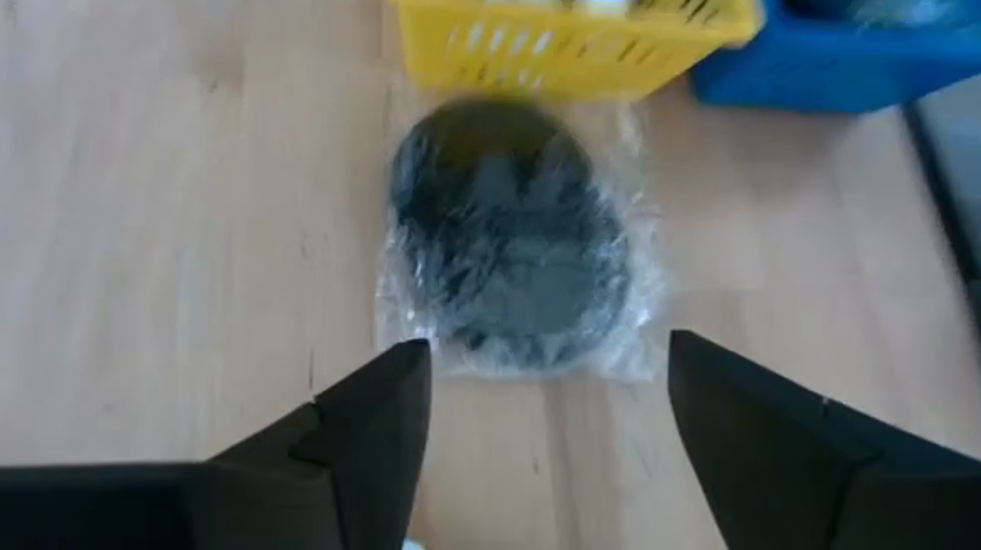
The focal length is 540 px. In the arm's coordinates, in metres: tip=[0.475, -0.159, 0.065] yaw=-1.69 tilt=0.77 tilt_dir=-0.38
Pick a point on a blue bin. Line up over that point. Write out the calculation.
Blue bin: at (815, 65)
Where the gripper would land: (480, 393)
Offset right in the picture ≈ 0.108 m
Offset up in the picture ≈ 0.109 m
Picture right, in the arm's axes = (cos(yaw), sin(yaw)) = (cos(-1.69), sin(-1.69)) = (-0.119, -0.993)
Picture up, in the arm's axes = (-sin(yaw), cos(yaw)) = (0.993, -0.119)
Move = offset right × picture right + offset up × picture up = 0.108 × (-0.119, -0.993) + 0.109 × (0.993, -0.119) = (0.095, -0.120) m
New position = tip + move = (0.475, -0.159) + (0.095, -0.120) = (0.570, -0.279) m
Length of the move = √(0.095² + (-0.120)²) = 0.153 m
Already lined up (within 0.02 m)? 0.153 ≥ 0.02, so no
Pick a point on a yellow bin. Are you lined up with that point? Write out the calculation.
Yellow bin: at (552, 50)
Where the gripper would land: (480, 393)
Offset right in the picture ≈ 0.013 m
Offset up in the picture ≈ 0.100 m
Picture right, in the arm's axes = (cos(yaw), sin(yaw)) = (cos(-1.69), sin(-1.69)) = (-0.119, -0.993)
Picture up, in the arm's axes = (-sin(yaw), cos(yaw)) = (0.993, -0.119)
Move = offset right × picture right + offset up × picture up = 0.013 × (-0.119, -0.993) + 0.100 × (0.993, -0.119) = (0.098, -0.025) m
New position = tip + move = (0.475, -0.159) + (0.098, -0.025) = (0.573, -0.184) m
Length of the move = √(0.098² + (-0.025)²) = 0.101 m
Lined up (within 0.02 m)? 0.101 ≥ 0.02, so no
